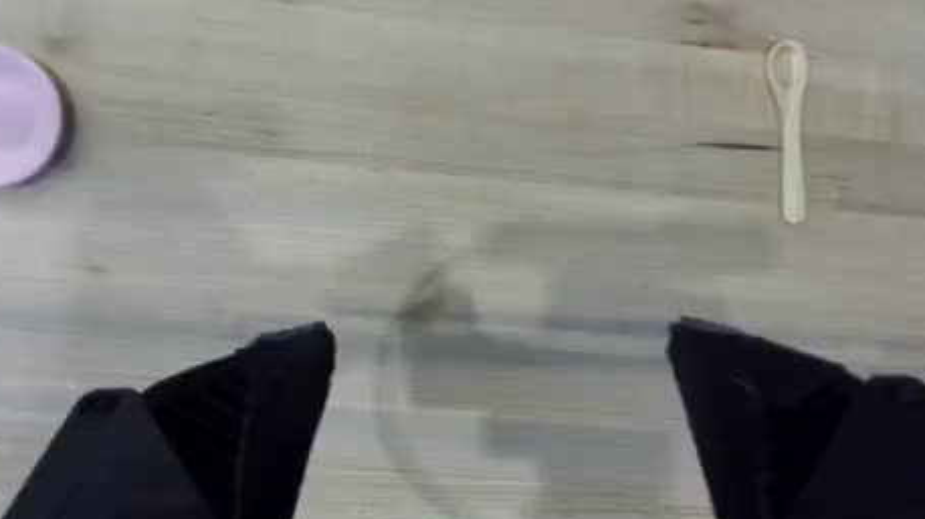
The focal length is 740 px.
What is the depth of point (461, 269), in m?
0.444
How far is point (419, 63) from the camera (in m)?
0.438
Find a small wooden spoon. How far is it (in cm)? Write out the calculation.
Position in the image: (786, 126)
Endpoints: (786, 39), (786, 221)
Size in the image = 221 - 39 = 182 px
Real size ≈ 11.1 cm
Distance = focal length * real size / size in the image = 740 * 11.1 / 182 = 45.1 cm
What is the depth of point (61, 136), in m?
0.419
